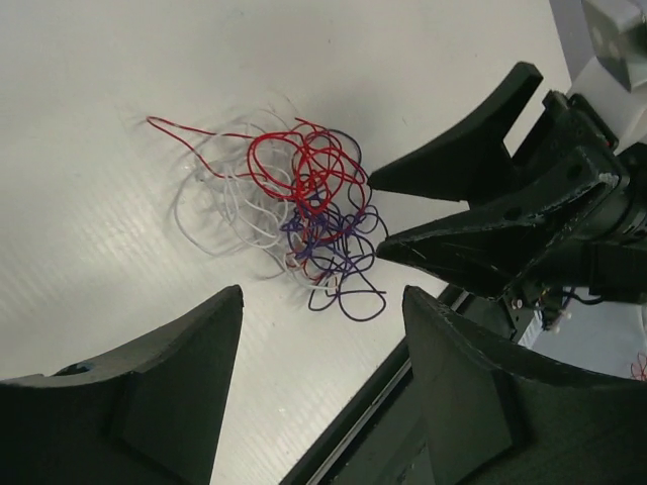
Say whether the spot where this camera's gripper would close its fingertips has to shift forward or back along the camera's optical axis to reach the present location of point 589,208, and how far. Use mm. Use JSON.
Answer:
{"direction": "forward", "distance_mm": 33}

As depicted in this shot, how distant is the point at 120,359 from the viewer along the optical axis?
3.16 inches

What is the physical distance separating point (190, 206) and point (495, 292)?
0.648 ft

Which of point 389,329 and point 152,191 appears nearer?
point 152,191

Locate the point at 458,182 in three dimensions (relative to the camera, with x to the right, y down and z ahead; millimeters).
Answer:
(92, -46, 275)

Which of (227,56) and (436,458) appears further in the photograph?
(227,56)

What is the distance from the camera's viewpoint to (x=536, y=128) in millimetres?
240

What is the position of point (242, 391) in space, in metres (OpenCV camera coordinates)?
(-0.058, 0.099, 0.275)

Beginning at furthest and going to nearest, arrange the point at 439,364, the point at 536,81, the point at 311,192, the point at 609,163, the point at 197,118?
the point at 311,192, the point at 197,118, the point at 536,81, the point at 609,163, the point at 439,364

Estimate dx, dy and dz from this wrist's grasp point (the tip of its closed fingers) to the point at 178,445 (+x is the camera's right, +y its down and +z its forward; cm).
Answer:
(-3.1, 2.6, -6.3)

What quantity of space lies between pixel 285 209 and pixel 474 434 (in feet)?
0.737

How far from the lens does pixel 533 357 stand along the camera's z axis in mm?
83

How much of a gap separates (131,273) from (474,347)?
0.208 m

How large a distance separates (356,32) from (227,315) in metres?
0.302

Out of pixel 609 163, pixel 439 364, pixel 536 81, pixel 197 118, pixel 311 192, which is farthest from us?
pixel 311 192

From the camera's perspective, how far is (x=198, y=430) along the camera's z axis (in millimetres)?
100

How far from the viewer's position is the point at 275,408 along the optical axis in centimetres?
29.1

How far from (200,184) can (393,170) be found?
0.425 feet

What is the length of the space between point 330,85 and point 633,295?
37.0 centimetres

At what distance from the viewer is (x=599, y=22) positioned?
18.2cm

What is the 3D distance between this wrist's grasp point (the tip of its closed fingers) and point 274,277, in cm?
14.6

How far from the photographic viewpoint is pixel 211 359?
0.110 m

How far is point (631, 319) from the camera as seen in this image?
70.7cm

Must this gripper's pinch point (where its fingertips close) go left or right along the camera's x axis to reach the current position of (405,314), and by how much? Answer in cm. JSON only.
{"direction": "right", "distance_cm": 3.1}

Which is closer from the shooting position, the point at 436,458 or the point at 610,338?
the point at 436,458

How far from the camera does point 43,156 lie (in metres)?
0.209

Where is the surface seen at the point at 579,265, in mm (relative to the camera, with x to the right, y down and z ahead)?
(283, 18, 437)
